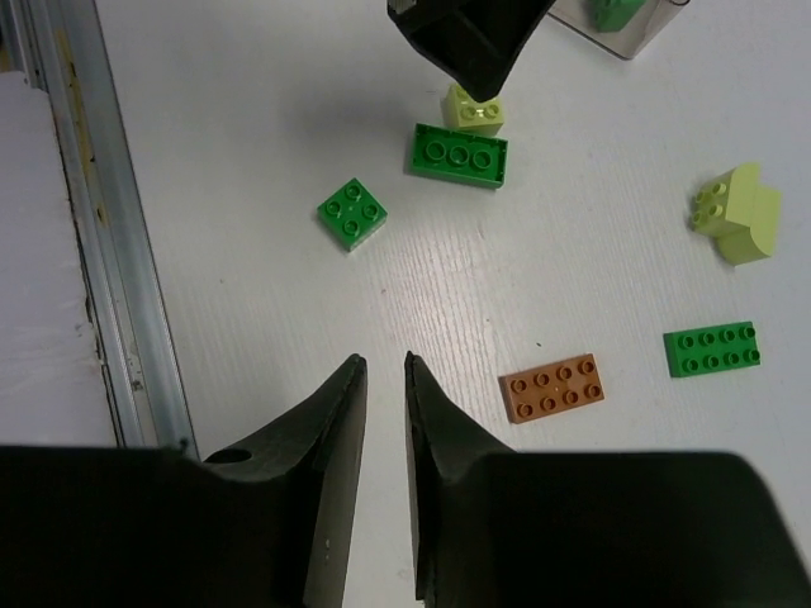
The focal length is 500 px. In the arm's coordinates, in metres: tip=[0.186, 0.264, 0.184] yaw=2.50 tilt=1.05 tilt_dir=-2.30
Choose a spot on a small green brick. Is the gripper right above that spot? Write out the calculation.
Small green brick: at (350, 214)
Spot straight below the gripper: (356, 378)
Error right in the picture ≈ -0.007 m
Error up in the picture ≈ 0.101 m
Picture right, in the arm's axes = (cos(yaw), sin(yaw)) = (cos(2.50), sin(2.50)) = (-0.801, 0.598)
Picture up, in the arm's axes = (-sin(yaw), cos(yaw)) = (-0.598, -0.801)
Move = error right · picture right + error up · picture up = -0.007 · (-0.801, 0.598) + 0.101 · (-0.598, -0.801) = (-0.055, -0.085) m
Target = tip + move = (0.186, 0.264) + (-0.055, -0.085) = (0.131, 0.179) m
Distance to move = √((-0.055)² + (-0.085)²) = 0.101 m
Lined up (within 0.02 m)? 0.101 ≥ 0.02, so no
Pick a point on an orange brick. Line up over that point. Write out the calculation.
Orange brick: at (541, 392)
Spot straight below the gripper: (356, 378)
Error right in the picture ≈ 0.120 m
Error up in the picture ≈ -0.007 m
Picture right, in the arm's axes = (cos(yaw), sin(yaw)) = (cos(2.50), sin(2.50)) = (-0.801, 0.598)
Picture up, in the arm's axes = (-sin(yaw), cos(yaw)) = (-0.598, -0.801)
Move = error right · picture right + error up · picture up = 0.120 · (-0.801, 0.598) + (-0.007) · (-0.598, -0.801) = (-0.092, 0.077) m
Target = tip + move = (0.186, 0.264) + (-0.092, 0.077) = (0.094, 0.341) m
Distance to move = √((-0.092)² + 0.077²) = 0.120 m
Lined up already (within 0.02 m)? 0.120 ≥ 0.02, so no
